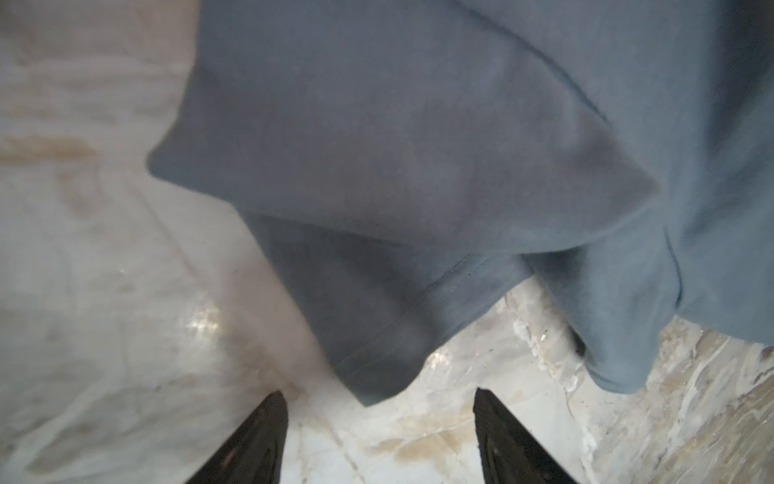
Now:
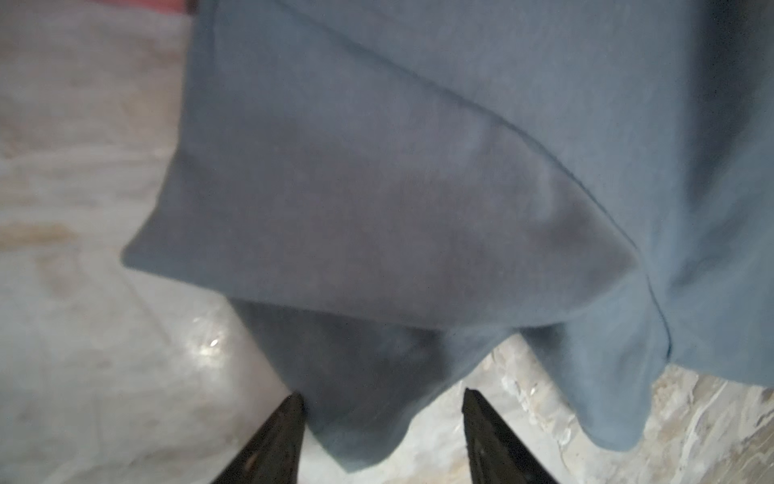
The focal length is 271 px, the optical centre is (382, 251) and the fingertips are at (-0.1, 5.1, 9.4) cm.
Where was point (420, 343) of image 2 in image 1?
[436, 282]
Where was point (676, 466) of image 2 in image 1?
[675, 418]
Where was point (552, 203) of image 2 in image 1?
[576, 131]
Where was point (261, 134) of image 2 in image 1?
[278, 54]
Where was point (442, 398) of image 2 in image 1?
[457, 338]
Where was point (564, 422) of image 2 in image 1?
[572, 369]
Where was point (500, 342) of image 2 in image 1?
[514, 285]
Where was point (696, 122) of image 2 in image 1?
[722, 63]
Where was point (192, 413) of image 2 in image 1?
[214, 341]
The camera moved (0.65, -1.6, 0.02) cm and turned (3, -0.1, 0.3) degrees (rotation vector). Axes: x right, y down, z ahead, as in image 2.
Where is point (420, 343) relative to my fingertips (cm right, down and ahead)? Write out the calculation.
In image 1: (436, 282)
Lens distortion: small, but non-square pixels can throw off triangulation
Depth by eye: about 9.7 cm
Right of the camera: about 1.3 cm
Down from the camera: about 3.1 cm
Offset = (right, down, depth) - fingertips = (1.3, 3.1, 9.7) - (-0.1, 5.1, 9.4) = (1.4, -2.0, 0.3) cm
Between the fingers? maybe
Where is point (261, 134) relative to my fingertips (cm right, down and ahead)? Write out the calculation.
In image 1: (278, 54)
Lens distortion: small
With the camera's turn undone = (278, 54) rotated by (-3, 0.1, -0.3) degrees = (281, 76)
Parallax in y = 76 - 134 = -58 px
Pixels from centre = 76 - 251 = -175 px
Depth = (focal length * move down - pixels from centre * move ahead) / parallax = (271 * (-1.6) - (-175) * 0.02) / (-58) = (-433.6 - (-3.5)) / (-58) = -430.1 / (-58) = 7.4 cm
Right of the camera: about -3.3 cm
Down from the camera: about -3.0 cm
Offset = (right, down, depth) - fingertips = (-3.3, -3.0, 7.4) - (-0.1, 5.1, 9.4) = (-3.2, -8.1, -2.0) cm
Between the fingers? no
